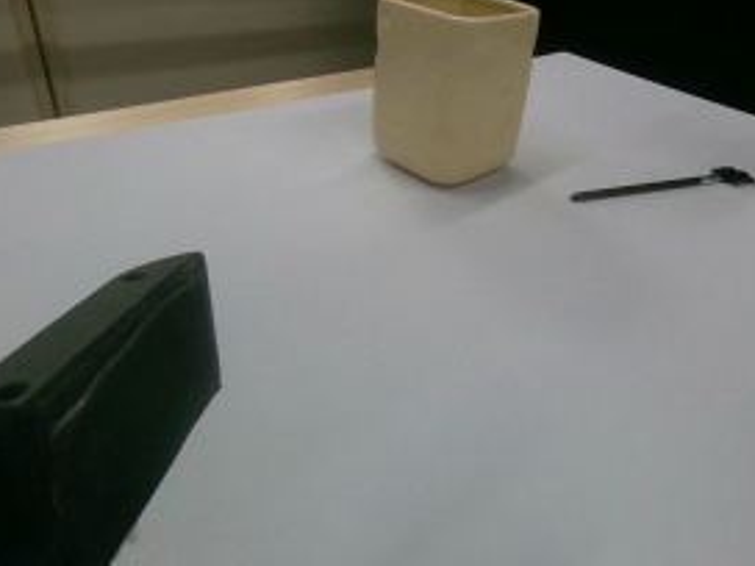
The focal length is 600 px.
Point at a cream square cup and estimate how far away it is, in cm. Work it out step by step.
Position in the image: (456, 87)
Edge pixels: (377, 82), (526, 90)
Apparent span = √((526 - 377)² + (90 - 82)²) = 149 px
True span ≈ 9.6 cm
Distance = focal length × true span / apparent span = 600 × 9.6 / 149 = 38.7 cm
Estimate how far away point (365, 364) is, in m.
0.252
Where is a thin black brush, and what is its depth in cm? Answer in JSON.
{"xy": [664, 187], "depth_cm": 42.9}
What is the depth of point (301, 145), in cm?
42.8
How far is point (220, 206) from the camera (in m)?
0.349
